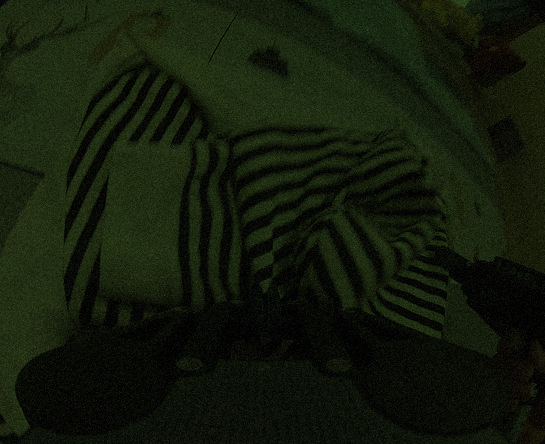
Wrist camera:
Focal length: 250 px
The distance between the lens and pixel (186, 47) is 204 mm.
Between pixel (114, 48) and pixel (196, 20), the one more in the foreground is pixel (114, 48).
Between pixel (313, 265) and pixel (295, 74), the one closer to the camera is pixel (313, 265).
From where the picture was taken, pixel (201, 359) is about 61 mm away.
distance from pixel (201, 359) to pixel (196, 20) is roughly 339 mm
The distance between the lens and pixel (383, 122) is 326 mm.
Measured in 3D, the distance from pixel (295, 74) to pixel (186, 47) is 133 mm.
